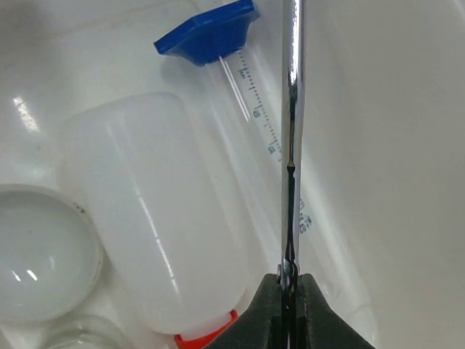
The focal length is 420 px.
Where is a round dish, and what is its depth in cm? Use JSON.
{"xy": [19, 253], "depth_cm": 19.0}
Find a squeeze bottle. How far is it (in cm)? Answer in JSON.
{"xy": [150, 222], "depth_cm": 18.7}
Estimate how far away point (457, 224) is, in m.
0.177
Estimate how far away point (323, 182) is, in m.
0.252
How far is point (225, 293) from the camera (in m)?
0.199
